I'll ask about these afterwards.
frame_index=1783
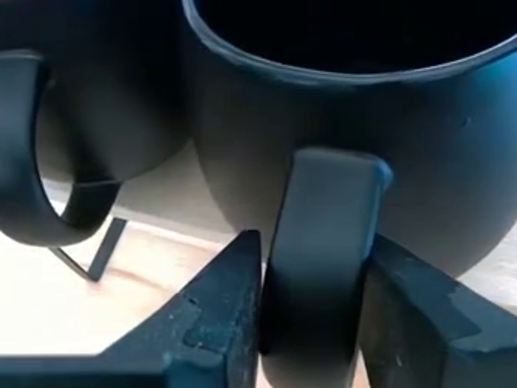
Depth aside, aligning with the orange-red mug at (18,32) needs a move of 2.8 inches left and 1.8 inches up.
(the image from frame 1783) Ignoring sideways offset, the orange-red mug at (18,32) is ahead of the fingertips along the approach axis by 1.2 inches.
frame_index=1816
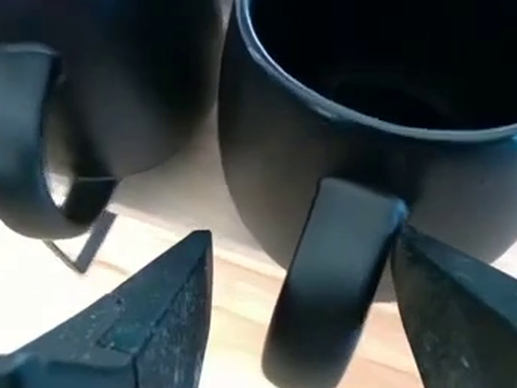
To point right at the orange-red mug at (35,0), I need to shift 2.7 inches left and 2.0 inches up.
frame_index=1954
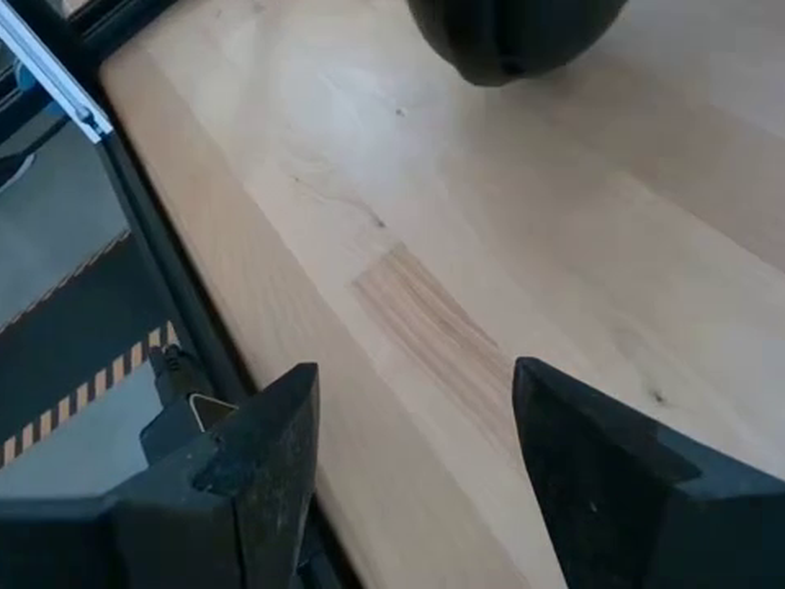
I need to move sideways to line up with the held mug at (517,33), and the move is 1.9 inches right.
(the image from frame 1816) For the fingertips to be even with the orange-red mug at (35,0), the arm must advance 1.4 inches.
